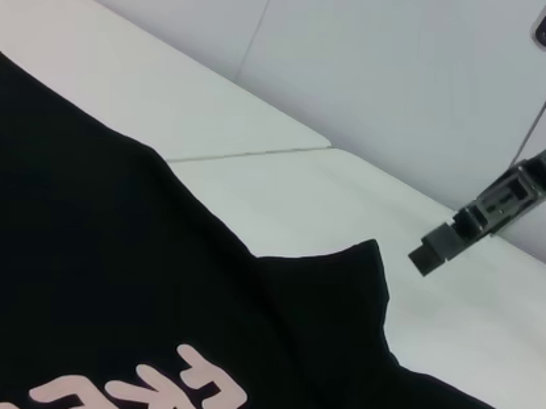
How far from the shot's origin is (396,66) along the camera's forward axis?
90.7 cm

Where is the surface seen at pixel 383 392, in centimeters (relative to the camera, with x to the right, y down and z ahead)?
(6.2, 10.5, 45.0)

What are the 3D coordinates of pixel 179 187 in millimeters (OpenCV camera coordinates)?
(-70, -13, 601)

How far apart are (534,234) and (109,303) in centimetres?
56.4

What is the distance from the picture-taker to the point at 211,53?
3.350 ft

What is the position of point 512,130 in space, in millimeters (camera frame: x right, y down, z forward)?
(257, -79, 853)

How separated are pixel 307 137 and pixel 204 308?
48.5cm

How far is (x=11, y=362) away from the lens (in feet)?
1.173

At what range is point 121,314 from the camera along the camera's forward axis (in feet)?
1.395

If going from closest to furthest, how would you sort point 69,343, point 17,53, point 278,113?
1. point 69,343
2. point 17,53
3. point 278,113

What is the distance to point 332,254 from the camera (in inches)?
22.75

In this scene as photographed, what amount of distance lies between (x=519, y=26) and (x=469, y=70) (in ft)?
0.224

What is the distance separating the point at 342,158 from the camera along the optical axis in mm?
907

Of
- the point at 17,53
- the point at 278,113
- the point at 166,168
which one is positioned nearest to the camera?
the point at 166,168

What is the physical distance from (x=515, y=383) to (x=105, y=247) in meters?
0.293

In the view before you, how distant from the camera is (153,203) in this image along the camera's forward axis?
0.566 m

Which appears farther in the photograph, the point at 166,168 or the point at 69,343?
the point at 166,168

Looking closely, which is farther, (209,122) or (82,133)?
(209,122)

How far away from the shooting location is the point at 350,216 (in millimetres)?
734

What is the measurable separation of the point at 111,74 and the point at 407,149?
33.9 cm

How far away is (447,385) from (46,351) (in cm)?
23.8

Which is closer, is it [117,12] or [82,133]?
[82,133]

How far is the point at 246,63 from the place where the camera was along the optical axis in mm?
1000
